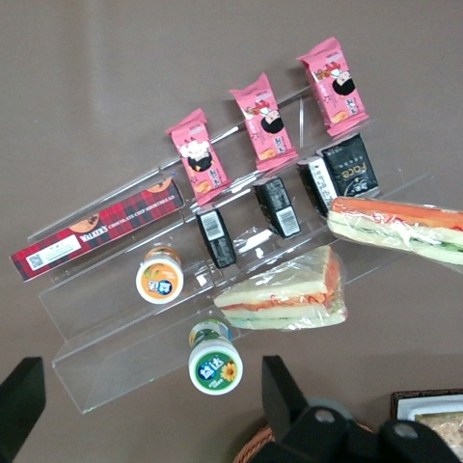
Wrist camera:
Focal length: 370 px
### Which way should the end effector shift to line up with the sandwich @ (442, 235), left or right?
right

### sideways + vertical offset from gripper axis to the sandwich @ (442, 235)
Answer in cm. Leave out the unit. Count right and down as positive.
26.1, -2.4

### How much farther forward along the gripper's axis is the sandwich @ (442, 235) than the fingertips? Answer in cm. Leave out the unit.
20.5

